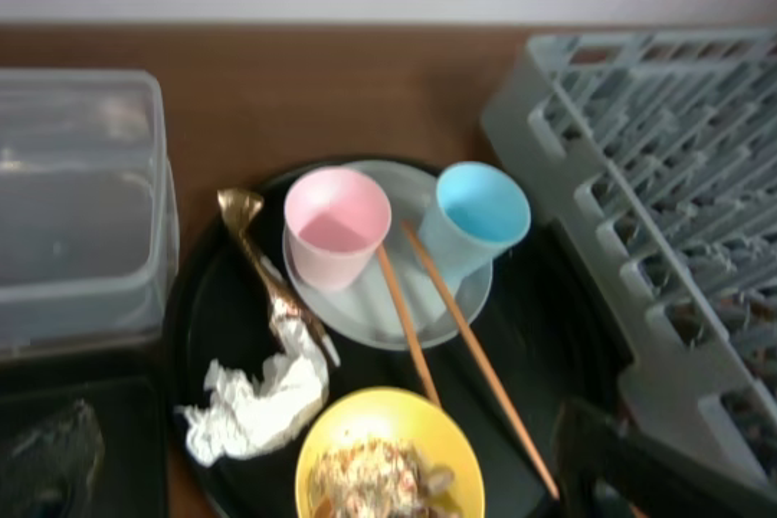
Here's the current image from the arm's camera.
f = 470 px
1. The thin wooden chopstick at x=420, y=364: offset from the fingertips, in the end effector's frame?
6.9cm to the right, 15.8cm down, 21.6cm forward
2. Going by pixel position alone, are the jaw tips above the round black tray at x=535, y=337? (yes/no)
No
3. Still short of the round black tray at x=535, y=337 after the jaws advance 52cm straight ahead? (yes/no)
No
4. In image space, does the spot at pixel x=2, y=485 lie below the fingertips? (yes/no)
Yes
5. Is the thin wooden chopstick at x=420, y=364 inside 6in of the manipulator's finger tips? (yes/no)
No
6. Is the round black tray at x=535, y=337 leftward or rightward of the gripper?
Right
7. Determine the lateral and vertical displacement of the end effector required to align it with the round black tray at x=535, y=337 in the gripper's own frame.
18.0cm to the right, 17.0cm down
